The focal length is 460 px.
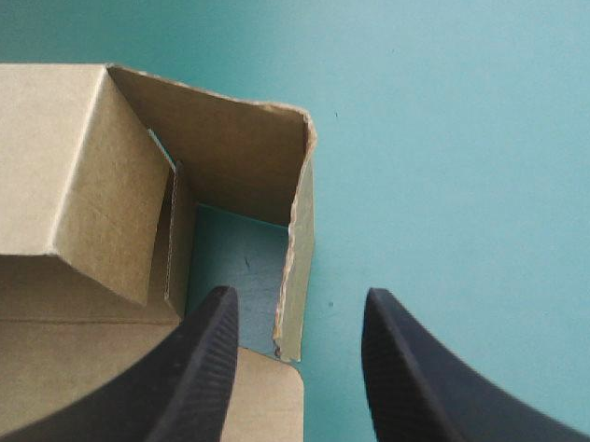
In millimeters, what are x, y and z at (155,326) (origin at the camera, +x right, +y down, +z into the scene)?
(-107, 81, 361)

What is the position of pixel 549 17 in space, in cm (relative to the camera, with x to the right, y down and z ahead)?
(24.8, -19.9, 44.5)

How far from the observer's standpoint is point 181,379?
78mm

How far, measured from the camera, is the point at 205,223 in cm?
39.0

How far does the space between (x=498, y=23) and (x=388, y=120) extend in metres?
0.15

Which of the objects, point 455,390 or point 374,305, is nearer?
point 455,390

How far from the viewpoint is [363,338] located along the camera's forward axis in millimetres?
121

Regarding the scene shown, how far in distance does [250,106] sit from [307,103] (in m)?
0.21

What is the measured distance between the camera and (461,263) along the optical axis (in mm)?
365

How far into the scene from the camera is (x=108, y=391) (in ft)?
0.24

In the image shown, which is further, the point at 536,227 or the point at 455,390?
the point at 536,227

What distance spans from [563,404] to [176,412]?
351 mm

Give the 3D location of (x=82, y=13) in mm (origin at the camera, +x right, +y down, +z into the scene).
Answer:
(-222, -218, 477)

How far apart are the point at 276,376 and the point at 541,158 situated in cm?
28.3

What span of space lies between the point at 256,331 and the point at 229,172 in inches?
4.97

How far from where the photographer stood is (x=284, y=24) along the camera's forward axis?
456 mm

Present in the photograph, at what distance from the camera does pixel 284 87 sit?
43.1cm

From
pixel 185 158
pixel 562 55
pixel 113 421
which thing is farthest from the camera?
pixel 562 55

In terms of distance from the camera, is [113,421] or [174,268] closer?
[113,421]

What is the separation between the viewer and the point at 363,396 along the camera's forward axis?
336mm

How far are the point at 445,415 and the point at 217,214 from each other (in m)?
0.34

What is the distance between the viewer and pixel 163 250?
38.0 centimetres

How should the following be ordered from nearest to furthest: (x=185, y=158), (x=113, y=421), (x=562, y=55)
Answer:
(x=113, y=421) → (x=185, y=158) → (x=562, y=55)
